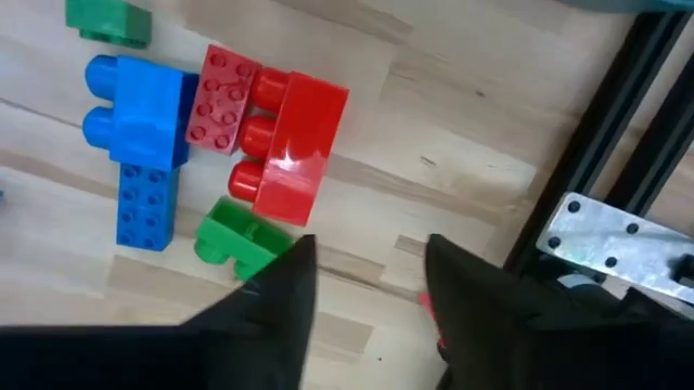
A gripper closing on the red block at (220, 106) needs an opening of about 33 mm.
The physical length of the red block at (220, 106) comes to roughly 63 mm.
